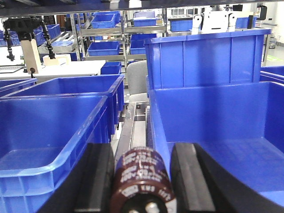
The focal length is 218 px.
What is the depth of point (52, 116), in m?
0.64
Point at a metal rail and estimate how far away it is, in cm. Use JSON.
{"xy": [133, 122], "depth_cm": 87.5}
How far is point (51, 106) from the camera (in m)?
0.63
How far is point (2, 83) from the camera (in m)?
1.05
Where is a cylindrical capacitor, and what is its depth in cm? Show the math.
Position in the image: (141, 178)
Endpoints: (114, 179), (169, 179)
Span in pixels = 169 - 114 = 55 px
True span ≈ 2.5 cm
Depth = focal length * true span / span in pixels = 218 * 2.5 / 55 = 9.9 cm
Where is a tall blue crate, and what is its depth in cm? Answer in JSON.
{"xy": [204, 57], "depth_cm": 60.8}
